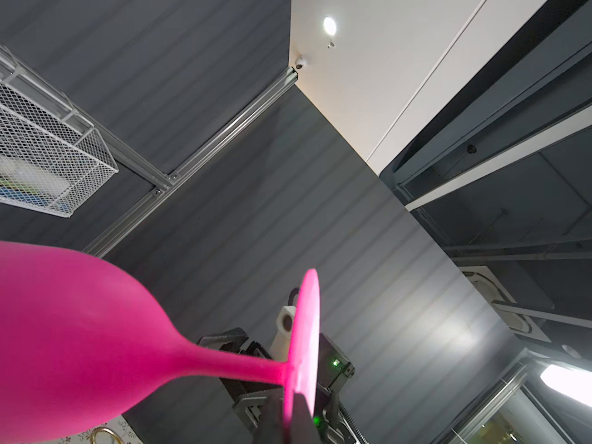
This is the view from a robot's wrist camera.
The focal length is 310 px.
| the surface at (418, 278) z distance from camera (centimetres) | 88.3 |
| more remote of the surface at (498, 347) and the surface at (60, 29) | surface at (498, 347) |
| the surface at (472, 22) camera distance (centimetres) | 168.2 |
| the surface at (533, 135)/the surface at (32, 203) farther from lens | surface at (533, 135) |
